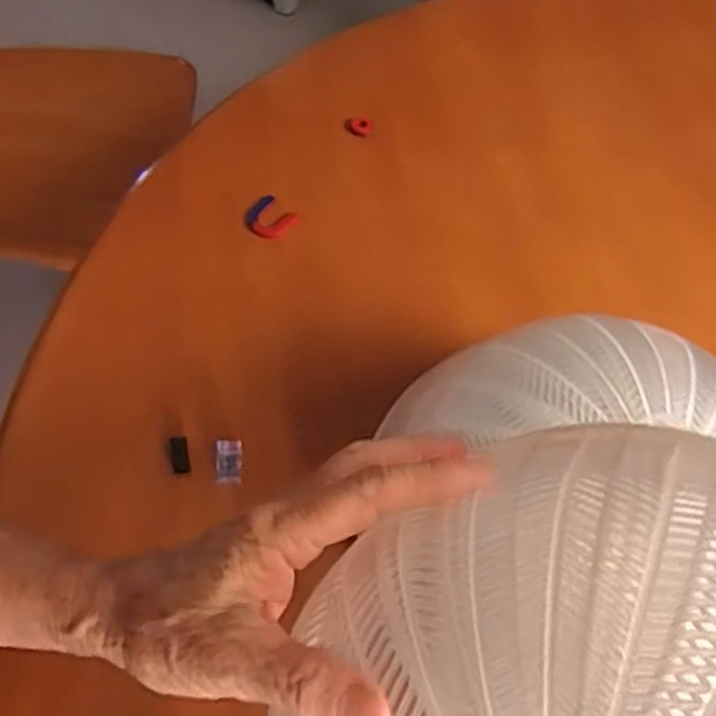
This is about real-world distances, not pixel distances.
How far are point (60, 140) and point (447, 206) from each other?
0.69m

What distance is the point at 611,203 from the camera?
690 millimetres

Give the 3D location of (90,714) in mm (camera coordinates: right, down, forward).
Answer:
(-171, 221, 490)

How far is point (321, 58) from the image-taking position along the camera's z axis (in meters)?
0.74

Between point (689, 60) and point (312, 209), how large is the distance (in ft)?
1.50

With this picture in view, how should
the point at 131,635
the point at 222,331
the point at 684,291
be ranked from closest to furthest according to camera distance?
the point at 131,635 → the point at 222,331 → the point at 684,291

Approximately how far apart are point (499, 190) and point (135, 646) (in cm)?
51.5

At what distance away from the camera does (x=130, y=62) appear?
1145 mm

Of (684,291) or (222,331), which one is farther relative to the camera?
(684,291)

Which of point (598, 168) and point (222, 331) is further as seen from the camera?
point (598, 168)

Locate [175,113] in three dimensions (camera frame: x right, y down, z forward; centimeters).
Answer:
(-28.5, -38.5, 109.5)

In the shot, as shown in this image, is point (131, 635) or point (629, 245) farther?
point (629, 245)

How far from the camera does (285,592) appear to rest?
0.914 ft

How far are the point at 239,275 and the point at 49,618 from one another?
39.1 cm

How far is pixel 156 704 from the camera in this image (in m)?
0.49

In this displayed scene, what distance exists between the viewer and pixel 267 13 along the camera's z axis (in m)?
1.89

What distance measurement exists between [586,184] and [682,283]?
12.1 cm

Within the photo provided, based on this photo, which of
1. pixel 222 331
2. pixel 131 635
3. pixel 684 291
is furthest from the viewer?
pixel 684 291

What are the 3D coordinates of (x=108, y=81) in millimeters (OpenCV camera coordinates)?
(-403, -450, 1122)

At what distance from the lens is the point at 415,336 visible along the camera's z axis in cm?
62.3

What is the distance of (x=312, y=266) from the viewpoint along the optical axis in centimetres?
64.2

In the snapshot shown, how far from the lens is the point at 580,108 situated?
0.71 metres

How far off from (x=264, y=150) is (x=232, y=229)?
9.0 cm
